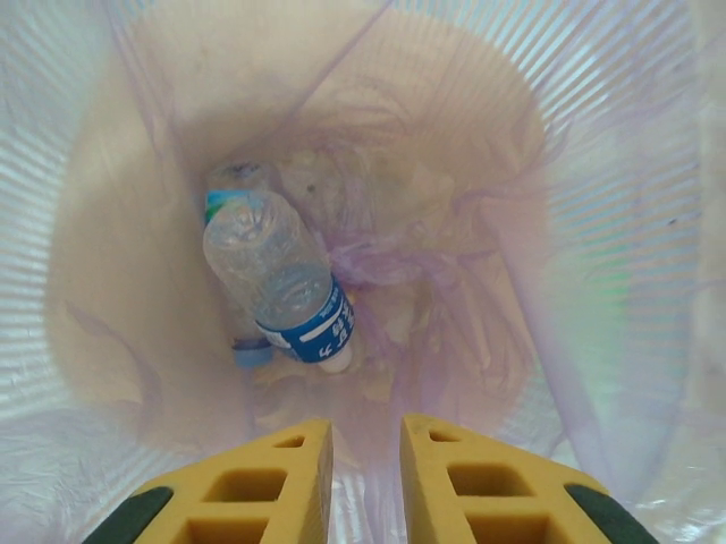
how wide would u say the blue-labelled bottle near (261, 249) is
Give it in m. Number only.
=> 0.060
